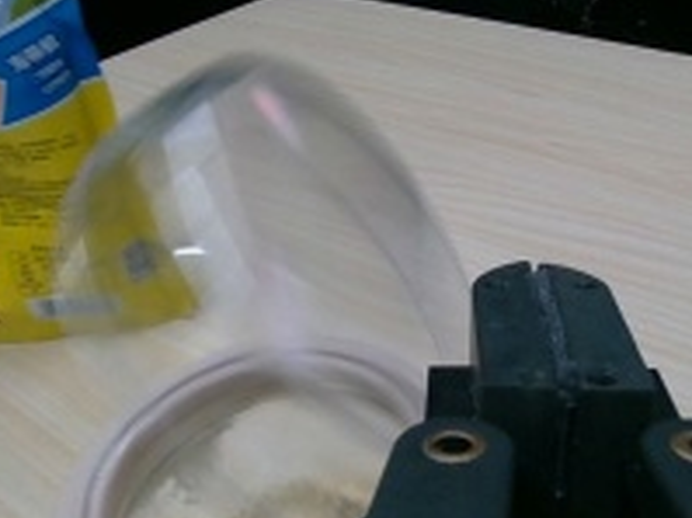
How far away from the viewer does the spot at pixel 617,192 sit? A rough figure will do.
The range from the camera to the spot at pixel 617,192 is 386 millimetres.
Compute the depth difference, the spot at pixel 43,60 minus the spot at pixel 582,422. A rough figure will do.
Subtracting the depth of the spot at pixel 582,422 from that of the spot at pixel 43,60 gives 201 millimetres.
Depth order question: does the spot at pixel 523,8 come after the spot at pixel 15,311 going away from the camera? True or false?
true
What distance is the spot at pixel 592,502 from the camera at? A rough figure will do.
The spot at pixel 592,502 has a depth from the camera of 76 millimetres.
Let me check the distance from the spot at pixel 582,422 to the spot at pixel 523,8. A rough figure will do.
Measured in 3D, the distance from the spot at pixel 582,422 to the spot at pixel 523,8 is 1749 millimetres.
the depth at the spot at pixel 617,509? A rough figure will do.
The scene depth at the spot at pixel 617,509 is 76 millimetres.
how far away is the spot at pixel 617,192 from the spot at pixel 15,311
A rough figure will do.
Taking depth into account, the spot at pixel 15,311 and the spot at pixel 617,192 are 290 millimetres apart.
